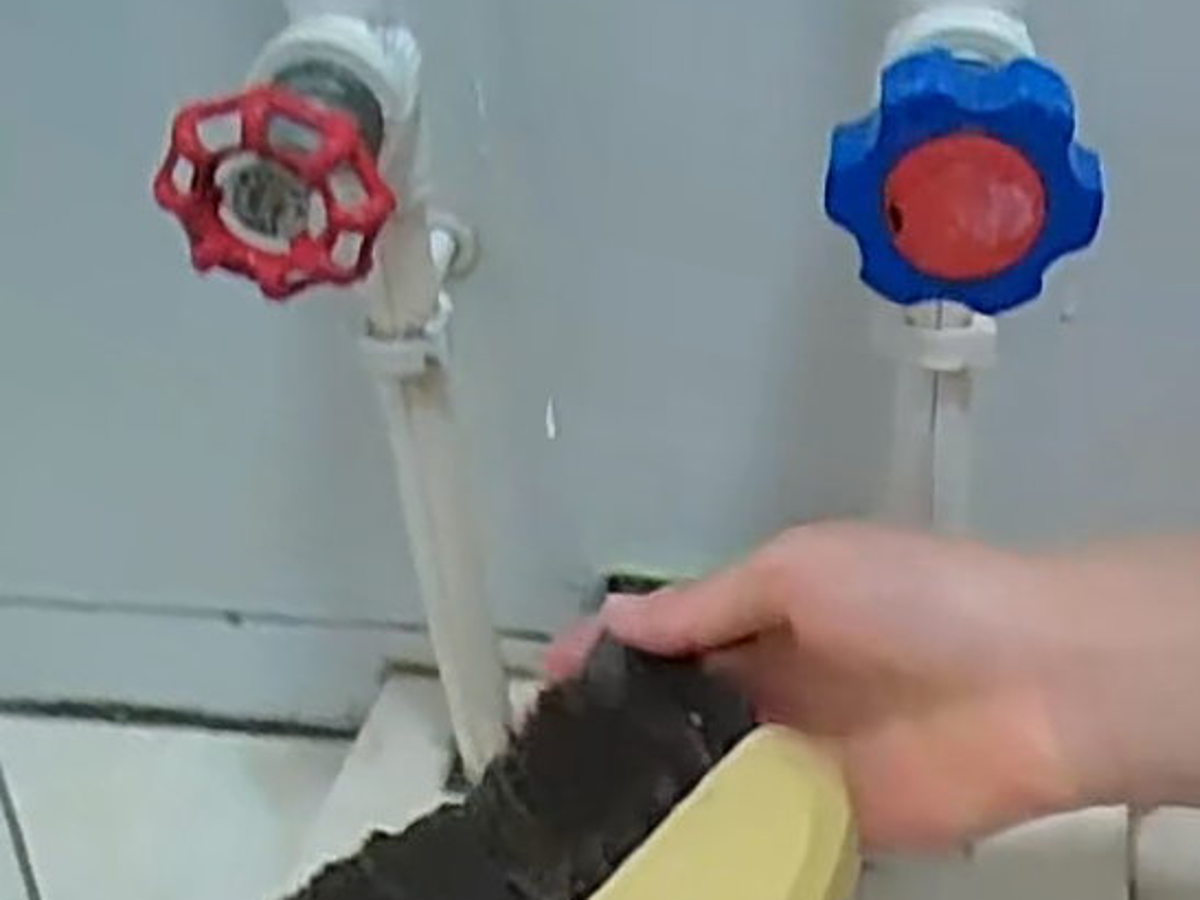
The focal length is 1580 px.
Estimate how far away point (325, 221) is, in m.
0.331
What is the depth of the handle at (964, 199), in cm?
30.9
